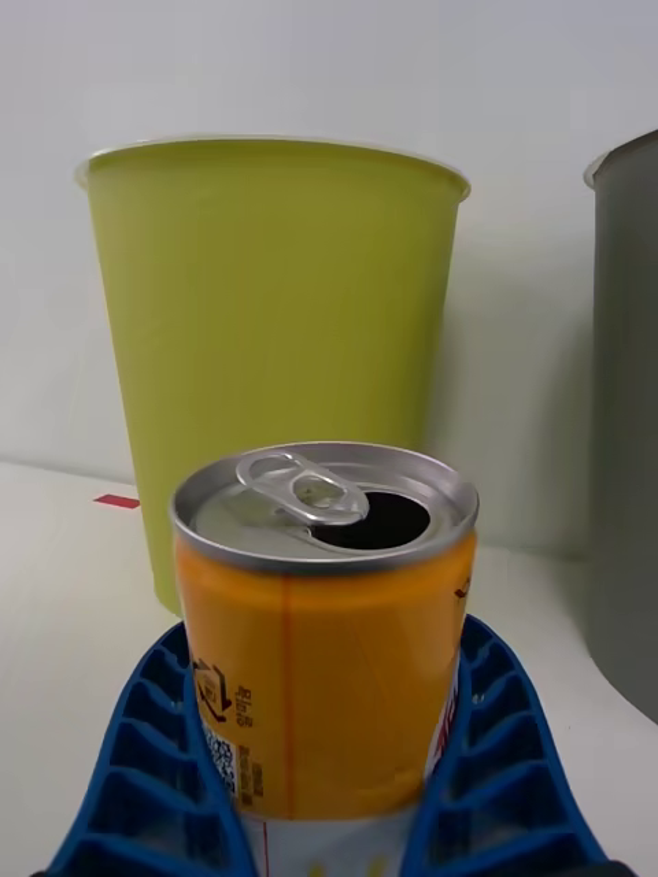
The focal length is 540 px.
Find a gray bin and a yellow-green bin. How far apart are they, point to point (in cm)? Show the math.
Gray bin: pixel (623, 617), depth ≈ 23.3 cm
Yellow-green bin: pixel (225, 296), depth ≈ 21.9 cm
Gap in the image plane ≈ 21.8 cm
Depth gap = 23.3 − 21.9 = 1.4 cm
Straight-line distance = √(gap in the image plane² + depth gap²) = √(21.8² + 1.4²) = 21.8 cm
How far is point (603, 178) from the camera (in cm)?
21.9
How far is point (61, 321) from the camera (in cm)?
50.5
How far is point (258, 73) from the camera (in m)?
0.378
